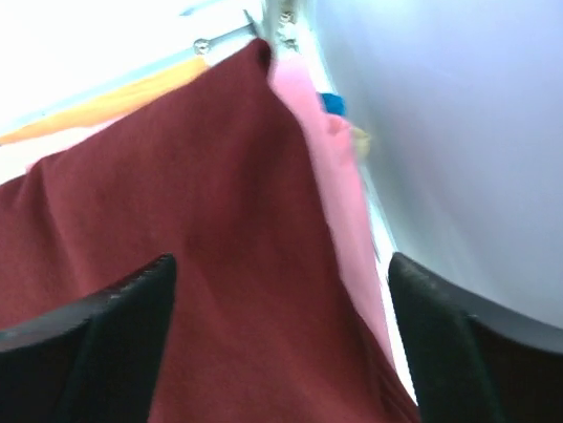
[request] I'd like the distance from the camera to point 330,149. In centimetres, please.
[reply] 17.4 centimetres
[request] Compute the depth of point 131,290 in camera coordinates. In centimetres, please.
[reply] 10.9 centimetres
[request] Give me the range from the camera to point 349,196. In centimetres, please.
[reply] 17.8 centimetres
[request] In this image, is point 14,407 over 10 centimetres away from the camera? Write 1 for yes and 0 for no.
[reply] 0
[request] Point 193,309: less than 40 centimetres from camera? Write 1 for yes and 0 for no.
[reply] 1
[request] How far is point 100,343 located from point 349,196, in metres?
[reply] 0.118 metres
